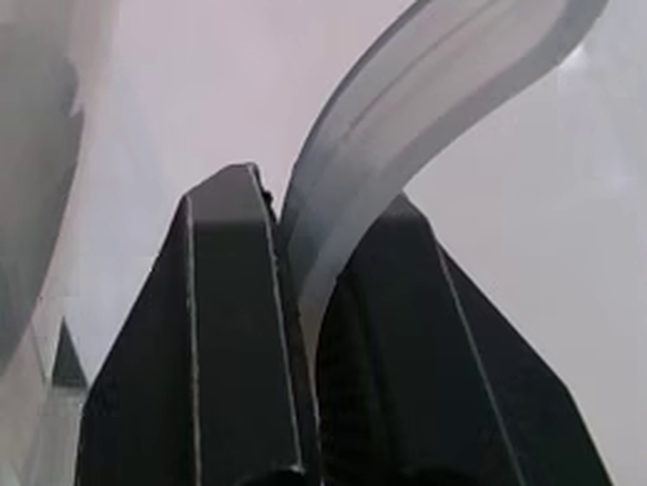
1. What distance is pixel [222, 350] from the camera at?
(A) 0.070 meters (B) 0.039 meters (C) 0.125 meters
(A)
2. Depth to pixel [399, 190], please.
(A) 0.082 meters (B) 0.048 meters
(A)
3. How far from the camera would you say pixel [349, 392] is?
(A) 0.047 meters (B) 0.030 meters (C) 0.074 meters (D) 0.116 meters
(C)
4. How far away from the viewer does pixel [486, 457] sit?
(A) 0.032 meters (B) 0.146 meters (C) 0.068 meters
(C)
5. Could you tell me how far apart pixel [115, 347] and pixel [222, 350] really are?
0.008 meters
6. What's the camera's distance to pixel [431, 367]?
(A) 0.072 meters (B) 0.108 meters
(A)
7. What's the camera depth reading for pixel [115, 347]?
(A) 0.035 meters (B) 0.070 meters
(B)
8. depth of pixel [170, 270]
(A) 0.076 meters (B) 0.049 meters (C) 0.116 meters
(A)
